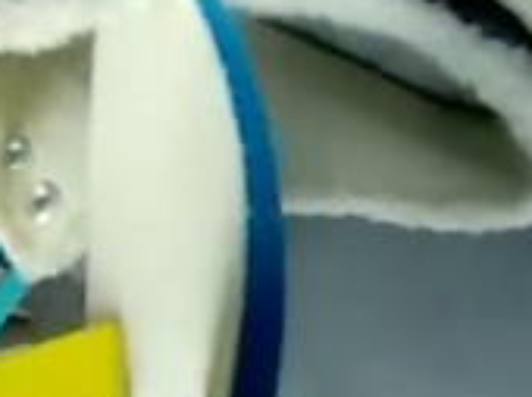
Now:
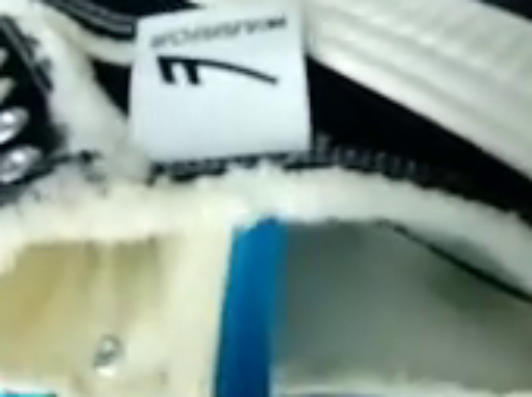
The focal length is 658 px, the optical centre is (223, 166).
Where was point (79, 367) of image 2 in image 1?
[14, 211]
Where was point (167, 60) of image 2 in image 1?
out of view
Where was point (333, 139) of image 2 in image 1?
out of view
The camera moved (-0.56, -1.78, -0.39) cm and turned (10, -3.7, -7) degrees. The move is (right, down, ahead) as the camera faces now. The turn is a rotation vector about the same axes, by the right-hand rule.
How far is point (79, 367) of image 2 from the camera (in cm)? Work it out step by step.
Same point in image 1: (14, 211)
Lens distortion: too large to triangulate
Depth ≈ 16.9 cm
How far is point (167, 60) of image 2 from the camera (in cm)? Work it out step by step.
Same point in image 1: out of view, so can't triangulate
Depth ≈ 14.0 cm
